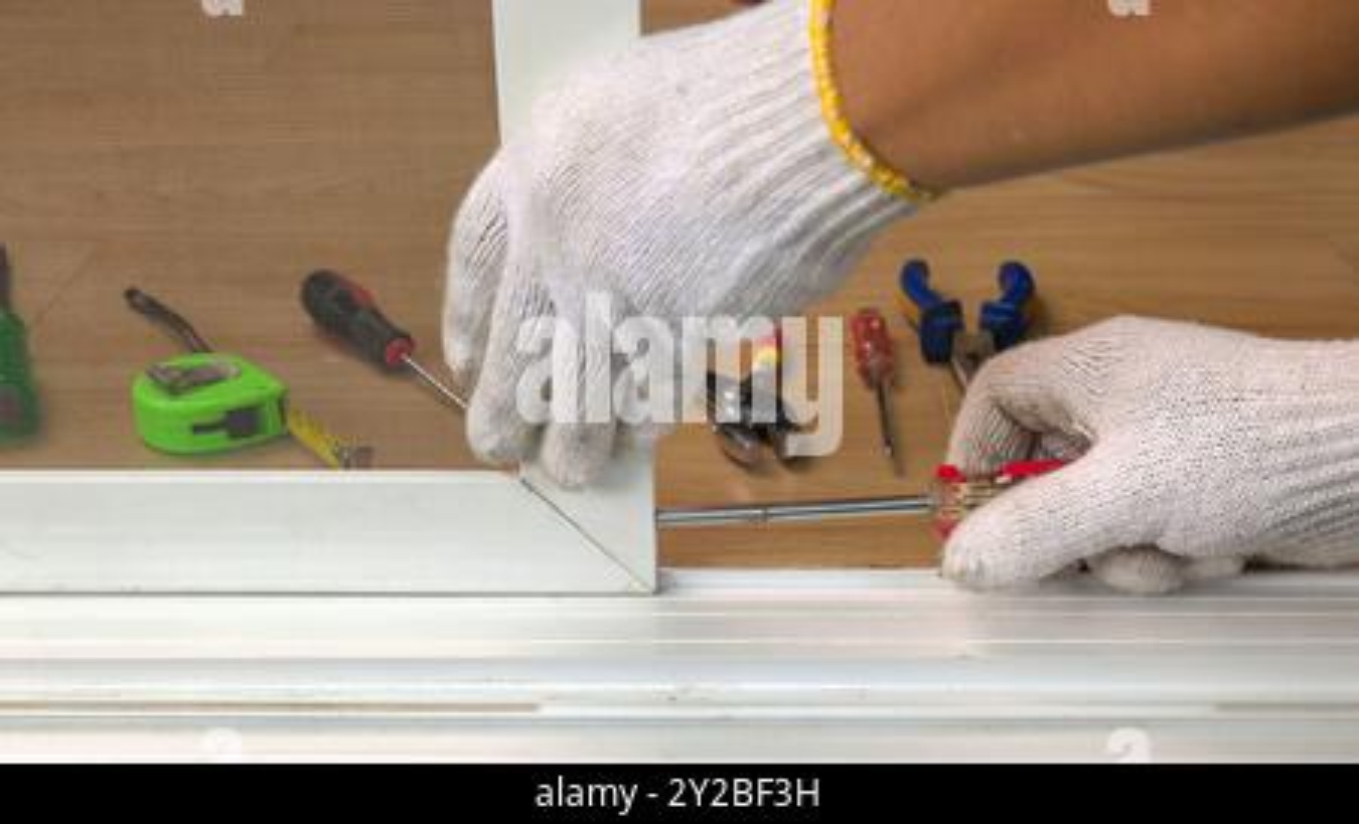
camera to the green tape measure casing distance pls 91.1 centimetres
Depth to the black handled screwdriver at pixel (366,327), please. 90.7 centimetres
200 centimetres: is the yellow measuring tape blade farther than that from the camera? No
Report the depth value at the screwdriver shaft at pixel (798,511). 104.6 centimetres
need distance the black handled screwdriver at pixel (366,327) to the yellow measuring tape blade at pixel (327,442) 5.8 centimetres
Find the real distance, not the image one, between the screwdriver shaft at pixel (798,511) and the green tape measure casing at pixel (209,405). 31.0 centimetres
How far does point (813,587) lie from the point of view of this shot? 92.6 centimetres
